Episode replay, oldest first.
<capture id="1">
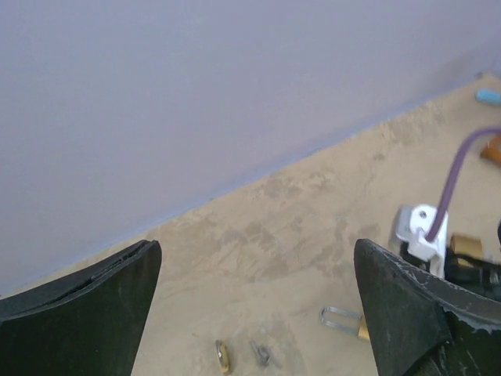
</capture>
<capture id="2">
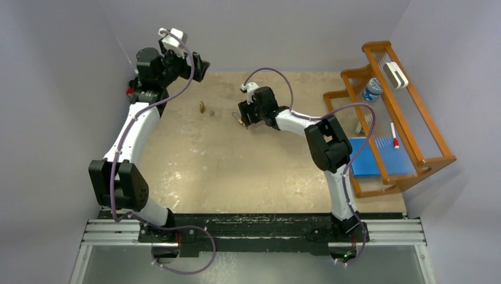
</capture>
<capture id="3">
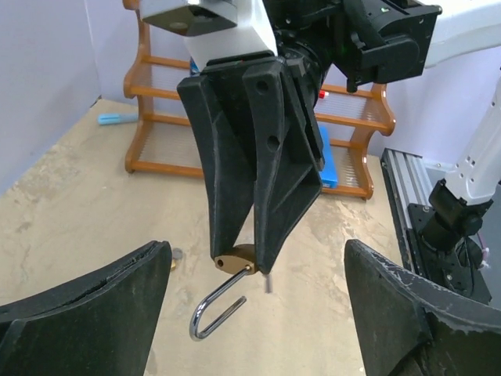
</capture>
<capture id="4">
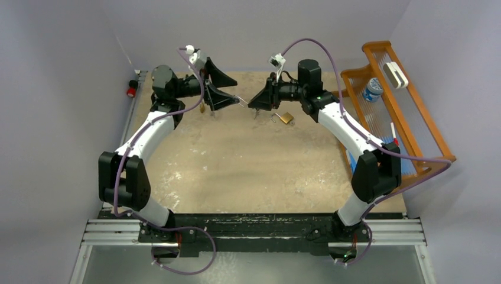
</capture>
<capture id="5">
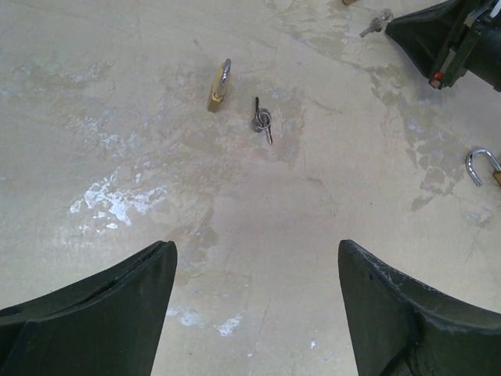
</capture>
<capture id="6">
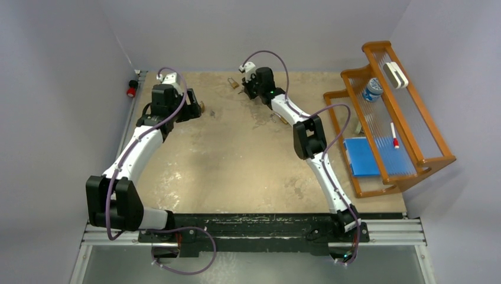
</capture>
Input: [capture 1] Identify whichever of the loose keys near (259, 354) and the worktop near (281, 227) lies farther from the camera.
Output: The worktop
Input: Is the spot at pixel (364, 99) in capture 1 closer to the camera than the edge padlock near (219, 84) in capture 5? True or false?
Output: False
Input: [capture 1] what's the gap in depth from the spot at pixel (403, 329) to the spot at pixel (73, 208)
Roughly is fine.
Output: 37 cm
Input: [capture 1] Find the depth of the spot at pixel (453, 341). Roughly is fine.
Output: 7 cm
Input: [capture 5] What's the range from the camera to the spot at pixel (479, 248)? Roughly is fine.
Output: 39 cm
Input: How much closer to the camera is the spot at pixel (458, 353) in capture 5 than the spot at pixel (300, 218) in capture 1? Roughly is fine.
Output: 50 cm
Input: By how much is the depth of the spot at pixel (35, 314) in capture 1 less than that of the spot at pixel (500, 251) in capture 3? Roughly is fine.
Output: 56 cm
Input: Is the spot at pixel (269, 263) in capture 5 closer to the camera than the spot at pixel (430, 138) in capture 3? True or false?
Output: True
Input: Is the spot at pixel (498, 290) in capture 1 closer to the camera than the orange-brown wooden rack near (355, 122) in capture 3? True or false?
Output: True
